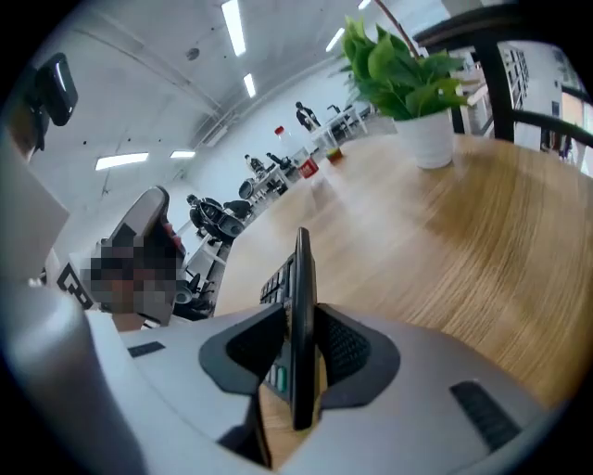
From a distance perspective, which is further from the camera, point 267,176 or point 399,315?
point 267,176

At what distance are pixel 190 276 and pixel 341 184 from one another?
484.7 centimetres

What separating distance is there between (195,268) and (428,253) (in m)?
5.05

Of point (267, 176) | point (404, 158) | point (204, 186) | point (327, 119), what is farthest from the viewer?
point (204, 186)

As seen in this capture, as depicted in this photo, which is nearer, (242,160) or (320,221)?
(320,221)

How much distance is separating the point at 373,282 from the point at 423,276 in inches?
2.31

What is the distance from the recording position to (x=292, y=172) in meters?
5.69

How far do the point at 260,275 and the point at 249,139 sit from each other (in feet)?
19.83

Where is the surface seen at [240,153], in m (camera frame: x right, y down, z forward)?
(-2.326, -3.254, 4.835)

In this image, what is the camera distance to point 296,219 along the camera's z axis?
41.2 cm

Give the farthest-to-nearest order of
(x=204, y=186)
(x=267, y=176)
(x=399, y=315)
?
(x=204, y=186)
(x=267, y=176)
(x=399, y=315)

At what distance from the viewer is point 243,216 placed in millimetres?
4996

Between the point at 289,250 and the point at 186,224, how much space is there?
16.796ft

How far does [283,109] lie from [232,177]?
133.56 inches

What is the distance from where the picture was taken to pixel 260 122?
14.407 ft

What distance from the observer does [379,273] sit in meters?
0.16

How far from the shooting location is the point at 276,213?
1.862 feet

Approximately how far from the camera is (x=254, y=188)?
7.712ft

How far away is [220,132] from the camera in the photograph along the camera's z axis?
4003 mm

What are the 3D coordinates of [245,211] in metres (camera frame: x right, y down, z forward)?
(-2.015, -0.886, 4.969)

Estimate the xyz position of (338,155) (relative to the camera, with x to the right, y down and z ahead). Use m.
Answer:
(0.161, -0.329, 0.516)

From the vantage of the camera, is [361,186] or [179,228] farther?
[179,228]

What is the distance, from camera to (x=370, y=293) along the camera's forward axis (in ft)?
0.49
